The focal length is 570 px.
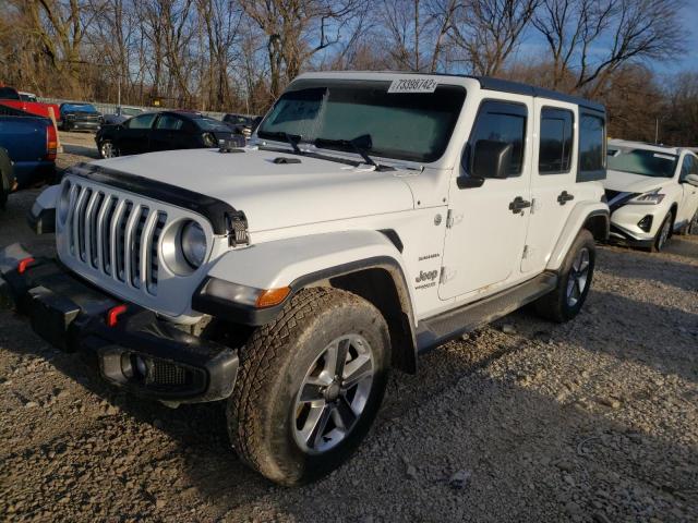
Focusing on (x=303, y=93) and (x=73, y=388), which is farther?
(x=303, y=93)

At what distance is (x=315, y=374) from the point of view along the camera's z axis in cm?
269

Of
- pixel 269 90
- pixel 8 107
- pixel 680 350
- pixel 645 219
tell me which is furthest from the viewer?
pixel 269 90

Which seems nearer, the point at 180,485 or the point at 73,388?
the point at 180,485

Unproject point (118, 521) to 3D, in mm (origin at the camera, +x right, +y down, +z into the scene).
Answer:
(-965, 1088, 2389)

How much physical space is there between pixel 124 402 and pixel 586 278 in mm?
4275

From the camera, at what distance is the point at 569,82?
3450 centimetres

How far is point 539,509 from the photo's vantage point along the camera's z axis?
267cm

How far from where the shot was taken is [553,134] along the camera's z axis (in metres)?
4.47

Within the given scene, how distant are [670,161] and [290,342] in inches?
379

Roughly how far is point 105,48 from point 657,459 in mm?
49448

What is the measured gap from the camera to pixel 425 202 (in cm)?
316

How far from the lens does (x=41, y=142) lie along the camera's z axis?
7559 millimetres

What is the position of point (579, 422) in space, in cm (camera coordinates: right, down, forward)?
(142, 99, 351)

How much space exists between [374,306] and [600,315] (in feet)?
12.0

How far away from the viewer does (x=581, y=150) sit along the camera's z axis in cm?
496

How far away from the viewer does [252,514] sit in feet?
8.15

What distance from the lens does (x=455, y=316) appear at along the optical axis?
3.61 m

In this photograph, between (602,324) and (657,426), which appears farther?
(602,324)

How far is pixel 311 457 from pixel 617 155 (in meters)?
9.50

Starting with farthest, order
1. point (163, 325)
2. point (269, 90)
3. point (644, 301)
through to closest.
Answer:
point (269, 90), point (644, 301), point (163, 325)

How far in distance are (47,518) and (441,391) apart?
7.56 feet

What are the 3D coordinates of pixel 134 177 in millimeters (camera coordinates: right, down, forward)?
(-1024, -404, 2729)
